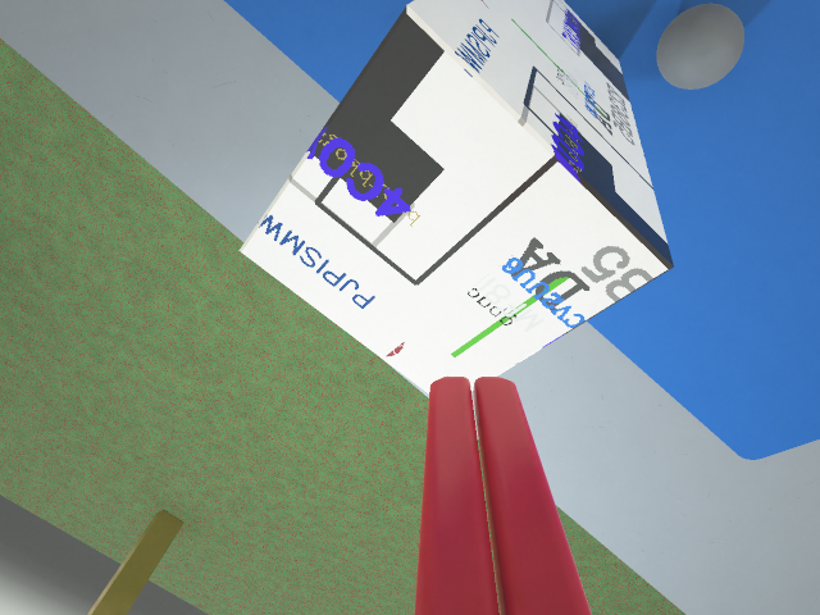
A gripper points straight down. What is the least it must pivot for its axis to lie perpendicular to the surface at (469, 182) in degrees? 0 deg
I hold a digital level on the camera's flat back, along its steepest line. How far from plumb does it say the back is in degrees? 49 deg
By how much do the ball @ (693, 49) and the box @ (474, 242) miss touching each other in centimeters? 1.4 cm
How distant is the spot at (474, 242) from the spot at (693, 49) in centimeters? 15.2 cm
